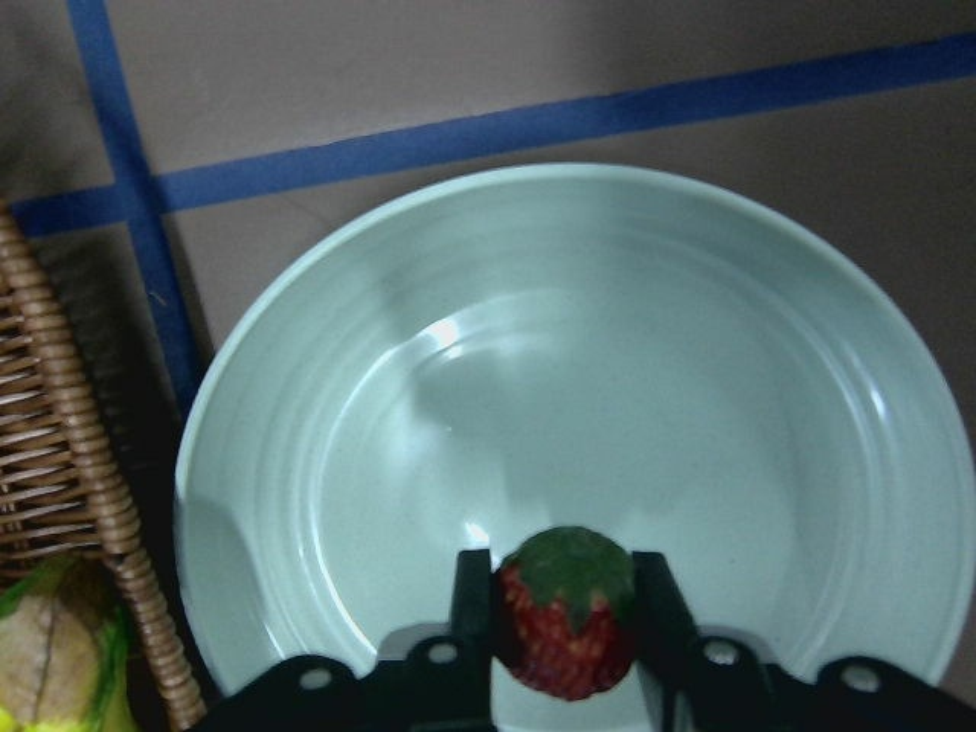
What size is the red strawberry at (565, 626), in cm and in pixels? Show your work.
Actual size ≈ 3.2 cm
Edge pixels: (564, 528), (567, 699)
Size in the image = √((567 − 564)² + (699 − 528)²) = 171 px
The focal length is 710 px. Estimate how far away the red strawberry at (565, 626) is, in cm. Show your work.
Distance from the camera = focal length × actual size ÷ size in the image = 710 × 3.2 ÷ 171 = 13.3 cm
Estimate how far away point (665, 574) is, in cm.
14.5
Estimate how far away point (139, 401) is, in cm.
20.5
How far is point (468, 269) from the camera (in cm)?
18.2
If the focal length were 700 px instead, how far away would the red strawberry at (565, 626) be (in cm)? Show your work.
Distance from the camera = focal length × actual size ÷ size in the image = 700 × 3.2 ÷ 171 = 13.1 cm
